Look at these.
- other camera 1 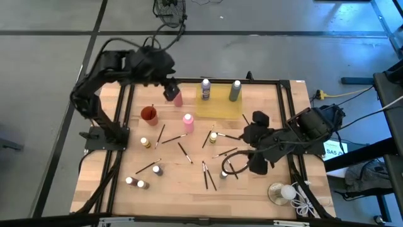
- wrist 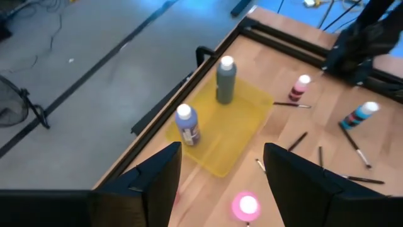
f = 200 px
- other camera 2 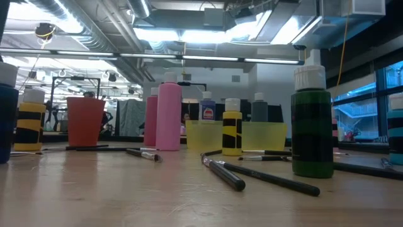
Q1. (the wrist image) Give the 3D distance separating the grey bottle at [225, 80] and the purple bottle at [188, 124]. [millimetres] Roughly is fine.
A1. Roughly 153 mm

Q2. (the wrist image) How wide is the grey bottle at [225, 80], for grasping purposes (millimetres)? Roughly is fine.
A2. Roughly 47 mm

